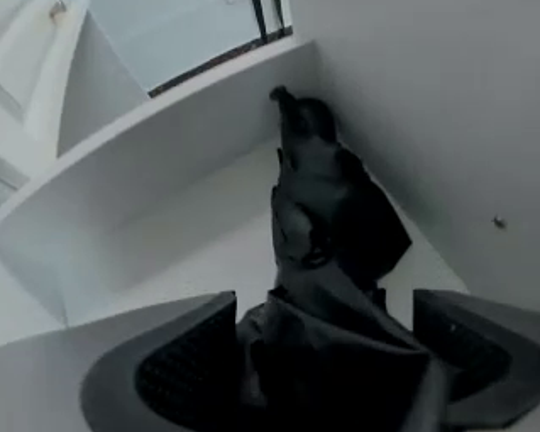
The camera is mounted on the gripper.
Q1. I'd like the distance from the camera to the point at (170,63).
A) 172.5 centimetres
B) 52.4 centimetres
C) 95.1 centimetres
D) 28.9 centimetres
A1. C

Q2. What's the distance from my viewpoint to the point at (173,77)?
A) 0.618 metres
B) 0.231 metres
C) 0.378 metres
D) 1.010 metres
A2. D

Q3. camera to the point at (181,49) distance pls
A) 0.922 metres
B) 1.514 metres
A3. A

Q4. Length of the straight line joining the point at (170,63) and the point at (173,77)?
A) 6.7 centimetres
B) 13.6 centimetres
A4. A

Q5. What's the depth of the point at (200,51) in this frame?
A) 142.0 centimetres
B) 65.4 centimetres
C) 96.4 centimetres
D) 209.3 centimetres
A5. C

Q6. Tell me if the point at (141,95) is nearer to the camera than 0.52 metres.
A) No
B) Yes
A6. A

